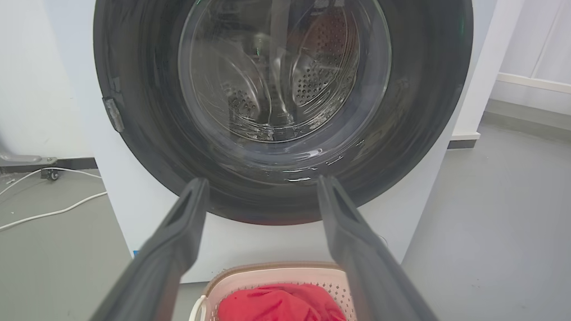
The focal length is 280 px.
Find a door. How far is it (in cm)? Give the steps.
Location: (424, 84)
Opposite edges: (102, 98), (458, 98)
Span in pixels = 458 - 102 = 356 px
Actual span ≈ 48.7 cm
Distance = focal length * actual span / span in pixels = 280 * 48.7 / 356 = 38.3 cm
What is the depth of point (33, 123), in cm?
97.7
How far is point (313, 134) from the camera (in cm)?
48.7
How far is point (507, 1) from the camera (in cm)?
93.8
